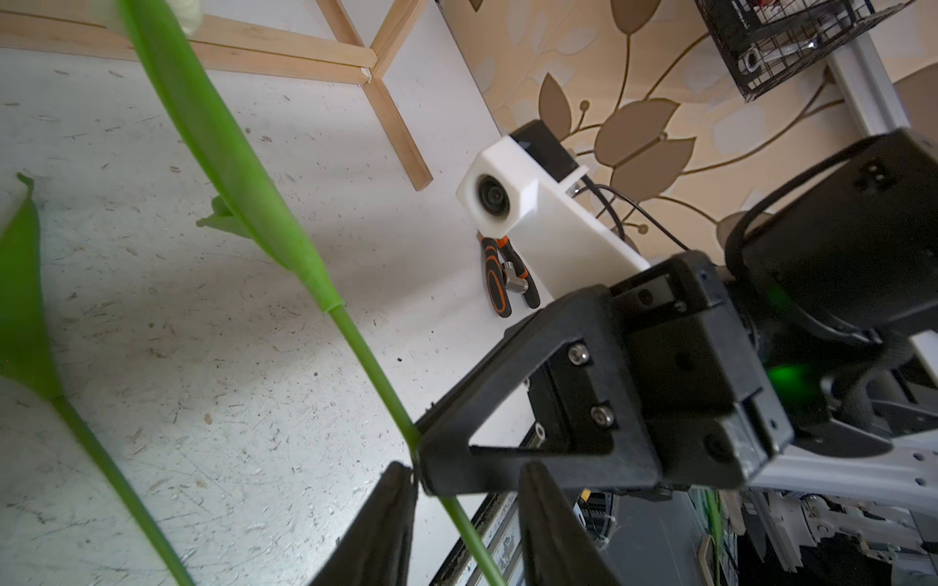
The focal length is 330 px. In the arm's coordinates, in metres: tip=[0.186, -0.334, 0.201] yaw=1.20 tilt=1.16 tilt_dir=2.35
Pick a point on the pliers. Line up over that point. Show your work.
Pliers: at (506, 277)
Where the gripper would land: (468, 476)
Offset right in the image ≈ 0.211 m
Offset up in the image ≈ 0.226 m
Image right, in the arm's axes = (cos(yaw), sin(yaw)) = (cos(1.20), sin(1.20)) = (0.362, 0.932)
Image up, in the arm's axes = (-sin(yaw), cos(yaw)) = (-0.932, 0.362)
Move = offset right * image right + offset up * image up = 0.211 * (0.362, 0.932) + 0.226 * (-0.932, 0.362) = (-0.134, 0.278) m
New position = tip + move = (0.186, -0.334) + (-0.134, 0.278) = (0.052, -0.056) m
Distance to move = sqrt((-0.134)^2 + 0.278^2) = 0.309 m
Lined up to begin with (within 0.02 m)? 0.309 >= 0.02, so no
